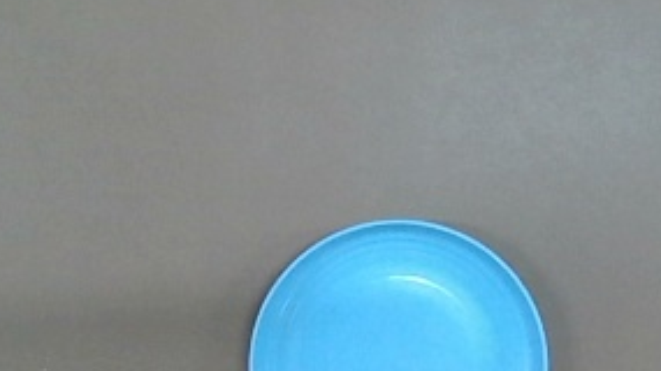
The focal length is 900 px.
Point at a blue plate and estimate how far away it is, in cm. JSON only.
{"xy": [402, 365], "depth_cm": 61.1}
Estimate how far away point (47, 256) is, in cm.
60.7
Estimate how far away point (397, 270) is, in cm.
60.2
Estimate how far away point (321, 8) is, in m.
0.585
